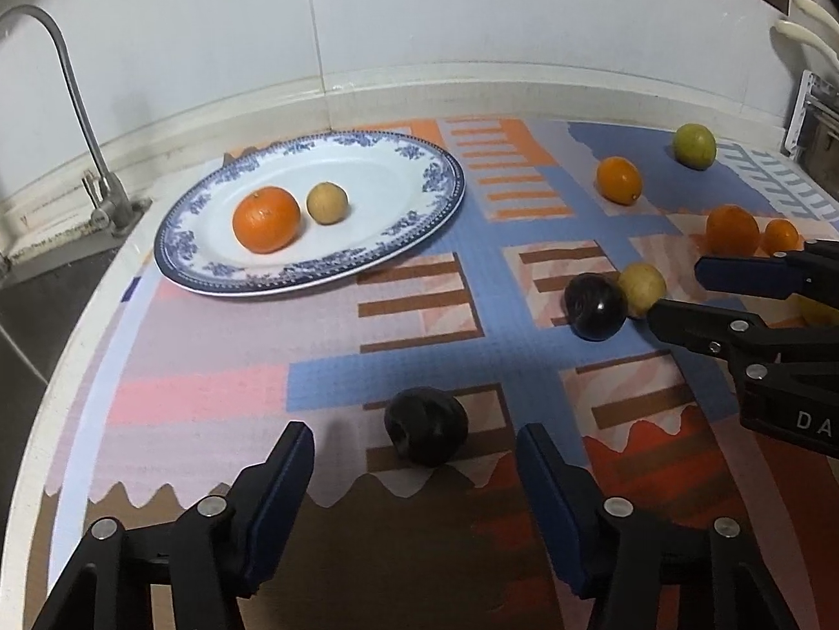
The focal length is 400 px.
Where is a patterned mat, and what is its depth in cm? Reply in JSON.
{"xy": [212, 386], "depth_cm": 16.0}
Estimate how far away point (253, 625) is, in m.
0.093
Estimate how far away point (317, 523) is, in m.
0.119
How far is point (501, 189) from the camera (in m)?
0.260
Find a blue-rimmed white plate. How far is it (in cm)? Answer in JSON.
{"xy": [437, 199], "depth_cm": 23.0}
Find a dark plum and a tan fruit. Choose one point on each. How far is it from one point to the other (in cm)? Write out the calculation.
Dark plum: pixel (425, 425), depth ≈ 12.0 cm
Tan fruit: pixel (326, 204), depth ≈ 22.2 cm
Offset across the image ≈ 11.6 cm
Depth offset = 22.2 - 12.0 = 10.2 cm
Total distance = √(offset across the image² + depth offset²) = √(11.6² + 10.2²) = 15.4 cm
